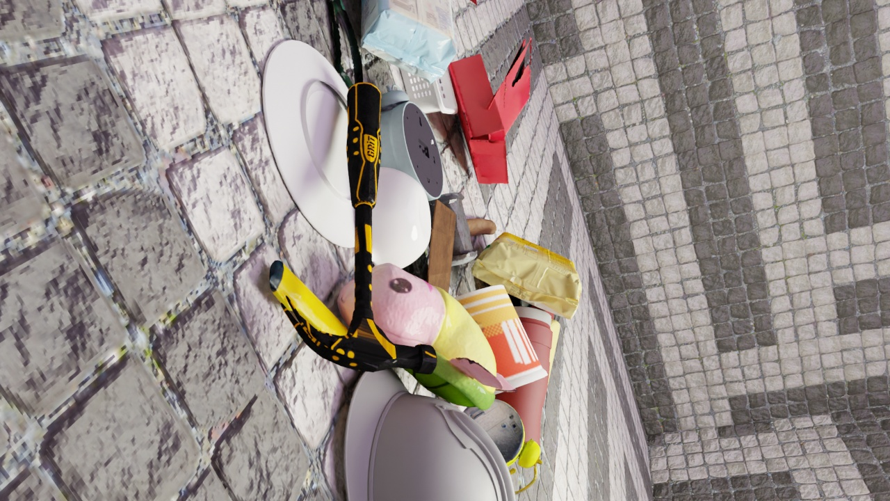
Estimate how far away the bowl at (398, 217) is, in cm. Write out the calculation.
Edge pixels: (404, 172), (398, 267)
True span across the line of sight ~ 10.1 cm
Apparent span = sqrt((404 - 398)**2 + (267 - 172)**2) = 95 px
Focal length ~ 640 px
Distance = focal length * true span / apparent span = 640 * 10.1 / 95 = 68.0 cm
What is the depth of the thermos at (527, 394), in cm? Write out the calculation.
Edge pixels: (544, 310), (526, 442)
True span across the line of sight ~ 18.4 cm
Apparent span = sqrt((544 - 526)**2 + (442 - 310)**2) = 133 px
Distance = focal length * true span / apparent span = 640 * 18.4 / 133 = 88.5 cm
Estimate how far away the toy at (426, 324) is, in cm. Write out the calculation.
Edge pixels: (345, 283), (492, 401)
True span across the line of sight ~ 18.6 cm
Apparent span = sqrt((492 - 345)**2 + (401 - 283)**2) = 189 px
Distance = focal length * true span / apparent span = 640 * 18.6 / 189 = 63.0 cm
